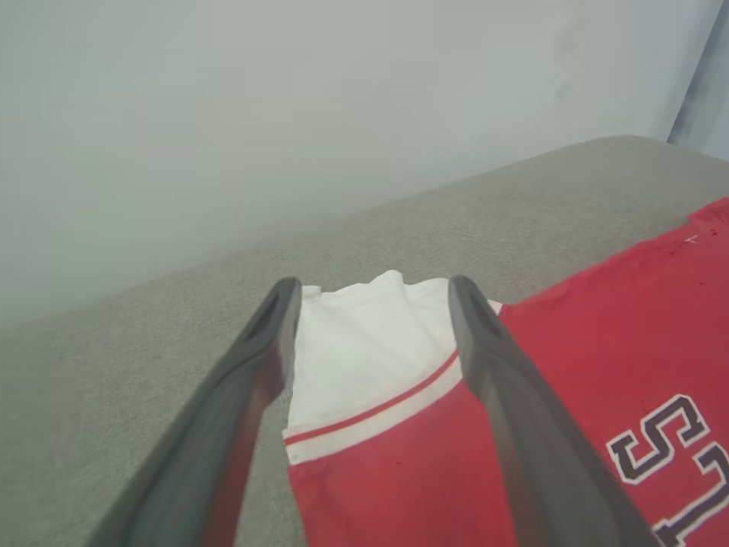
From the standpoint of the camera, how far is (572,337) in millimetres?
242

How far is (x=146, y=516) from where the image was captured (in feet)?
0.18

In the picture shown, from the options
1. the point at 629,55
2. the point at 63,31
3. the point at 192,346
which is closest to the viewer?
the point at 192,346

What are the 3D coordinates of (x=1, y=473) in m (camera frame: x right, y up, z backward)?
(-0.211, -0.117, -0.218)

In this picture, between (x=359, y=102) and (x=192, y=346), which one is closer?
(x=192, y=346)

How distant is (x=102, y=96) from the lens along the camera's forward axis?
412 millimetres

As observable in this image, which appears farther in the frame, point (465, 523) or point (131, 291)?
point (131, 291)

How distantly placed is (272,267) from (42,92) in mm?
316

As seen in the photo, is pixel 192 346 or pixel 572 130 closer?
pixel 192 346

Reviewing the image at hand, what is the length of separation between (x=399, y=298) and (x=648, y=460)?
172mm

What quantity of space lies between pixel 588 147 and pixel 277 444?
1.910 ft

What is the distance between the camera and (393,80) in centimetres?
53.7

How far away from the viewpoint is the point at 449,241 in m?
0.35

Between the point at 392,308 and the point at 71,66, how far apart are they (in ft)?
1.39

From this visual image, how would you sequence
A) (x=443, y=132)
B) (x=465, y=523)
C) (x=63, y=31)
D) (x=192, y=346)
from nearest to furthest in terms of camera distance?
(x=465, y=523)
(x=192, y=346)
(x=63, y=31)
(x=443, y=132)

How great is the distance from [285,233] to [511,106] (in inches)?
18.38

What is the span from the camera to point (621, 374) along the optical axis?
21.9cm

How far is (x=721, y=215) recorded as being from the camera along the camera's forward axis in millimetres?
323

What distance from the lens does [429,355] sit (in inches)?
9.46

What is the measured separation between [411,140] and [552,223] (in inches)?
12.54

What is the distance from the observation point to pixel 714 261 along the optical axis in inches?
11.19

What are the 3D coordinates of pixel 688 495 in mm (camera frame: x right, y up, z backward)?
(160, -111, -168)

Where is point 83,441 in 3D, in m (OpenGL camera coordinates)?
(-0.168, -0.101, -0.230)
